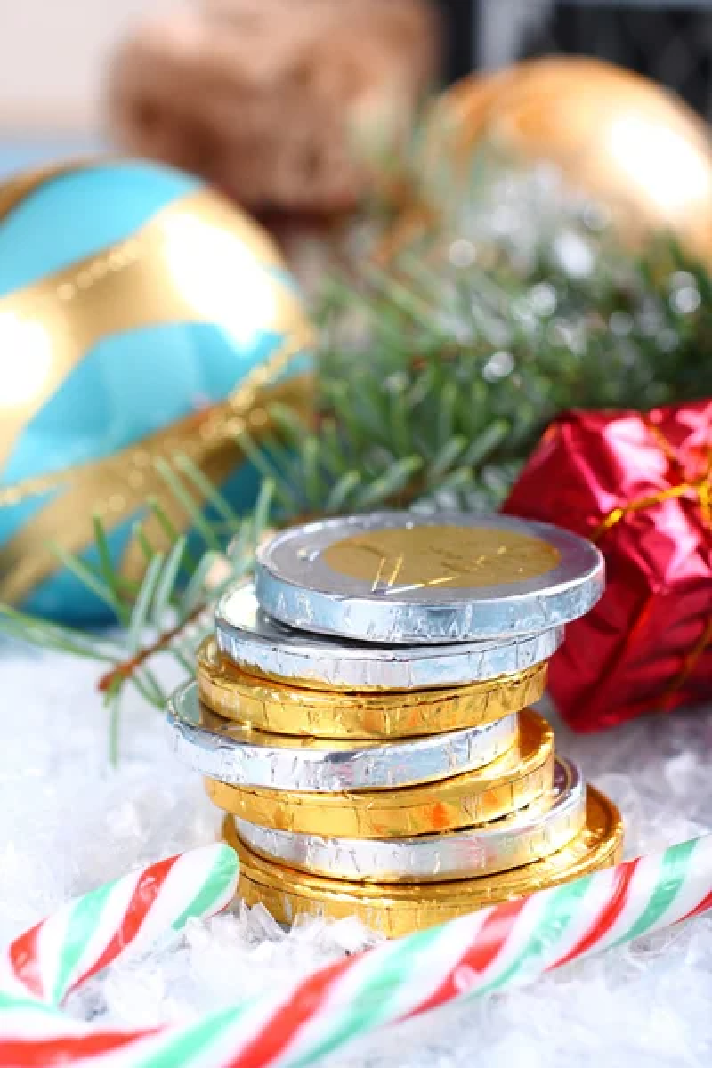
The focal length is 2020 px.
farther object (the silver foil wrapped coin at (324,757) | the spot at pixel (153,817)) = the spot at pixel (153,817)
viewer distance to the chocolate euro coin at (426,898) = 19.3 centimetres
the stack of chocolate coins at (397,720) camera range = 19.3 centimetres
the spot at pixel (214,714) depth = 20.3 centimetres
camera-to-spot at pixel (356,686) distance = 19.4 centimetres
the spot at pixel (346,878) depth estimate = 19.6 centimetres
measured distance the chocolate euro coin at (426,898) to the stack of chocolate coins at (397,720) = 1.7 centimetres
